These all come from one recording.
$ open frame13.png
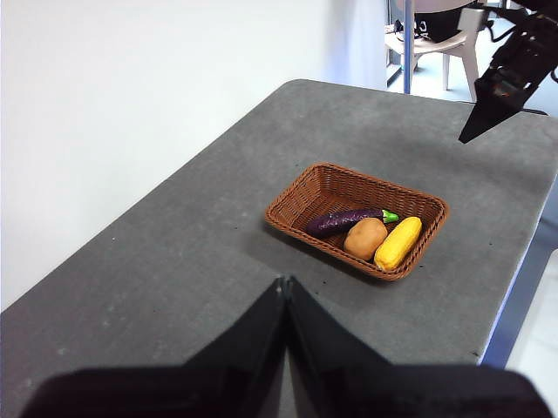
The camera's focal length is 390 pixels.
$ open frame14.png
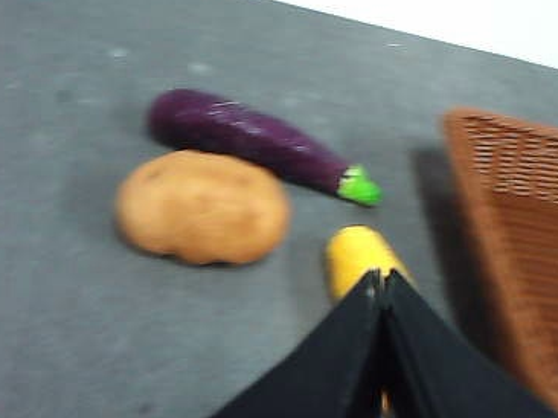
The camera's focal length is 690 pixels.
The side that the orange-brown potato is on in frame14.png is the left.
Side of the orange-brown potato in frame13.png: right.
